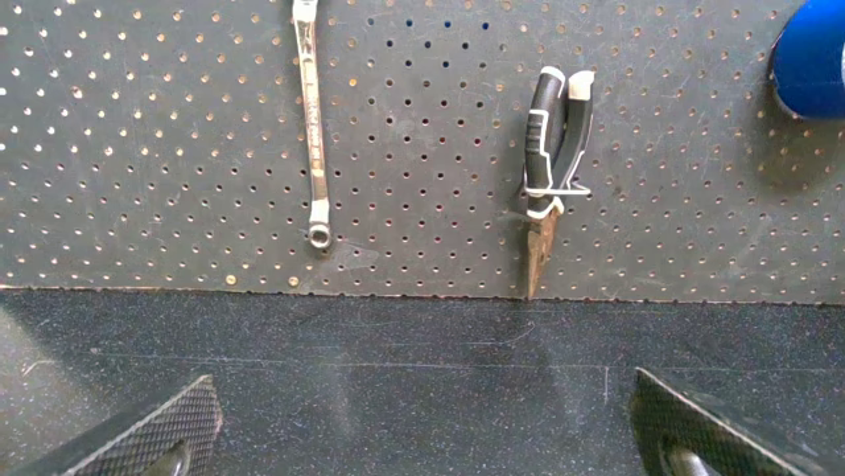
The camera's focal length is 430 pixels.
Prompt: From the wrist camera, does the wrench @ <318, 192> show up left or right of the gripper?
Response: left

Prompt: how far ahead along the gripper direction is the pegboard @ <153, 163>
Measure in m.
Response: 0.230 metres

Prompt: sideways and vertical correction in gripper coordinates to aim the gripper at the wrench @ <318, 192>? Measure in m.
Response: 0.086 metres left, 0.038 metres down

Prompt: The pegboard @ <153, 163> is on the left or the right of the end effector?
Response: left

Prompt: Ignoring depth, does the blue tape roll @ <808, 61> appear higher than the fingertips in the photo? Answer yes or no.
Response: yes

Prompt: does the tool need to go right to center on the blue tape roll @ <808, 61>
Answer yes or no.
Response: yes

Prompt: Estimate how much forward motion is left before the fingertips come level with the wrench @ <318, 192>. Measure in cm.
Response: 22.8 centimetres

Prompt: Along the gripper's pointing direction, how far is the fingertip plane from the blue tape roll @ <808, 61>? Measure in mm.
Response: 248 millimetres

